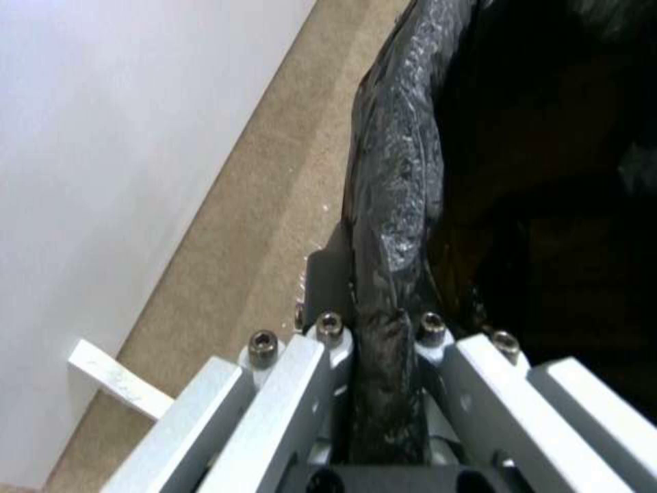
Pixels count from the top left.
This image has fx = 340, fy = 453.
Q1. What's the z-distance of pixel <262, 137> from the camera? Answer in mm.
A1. 721

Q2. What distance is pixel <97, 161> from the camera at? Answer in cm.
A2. 36.3

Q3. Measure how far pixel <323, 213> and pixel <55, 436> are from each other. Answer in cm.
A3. 46.4

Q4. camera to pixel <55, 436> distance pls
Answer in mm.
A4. 404

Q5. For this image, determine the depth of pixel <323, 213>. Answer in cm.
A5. 65.4

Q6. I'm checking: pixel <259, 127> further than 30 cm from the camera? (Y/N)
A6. Y

